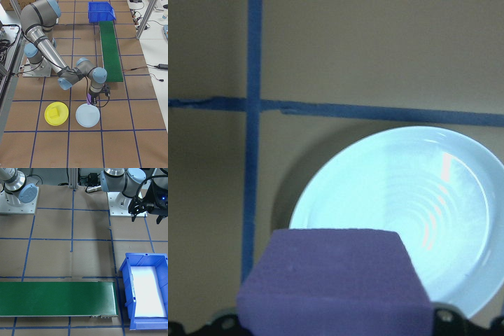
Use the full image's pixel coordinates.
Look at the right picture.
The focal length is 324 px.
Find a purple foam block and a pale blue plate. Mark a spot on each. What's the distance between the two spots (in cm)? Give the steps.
Purple foam block: at (333, 283), depth: about 11.1 cm
Pale blue plate: at (409, 214), depth: about 26.7 cm
Difference across the image: about 7.4 cm
Depth difference = 26.7 - 11.1 = 15.6 cm
Distance = sqrt(difference across the image^2 + depth difference^2) = sqrt(7.4^2 + 15.6^2) = 17.3 cm
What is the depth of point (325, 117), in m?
0.246
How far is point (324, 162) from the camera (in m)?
0.254
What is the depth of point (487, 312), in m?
0.299
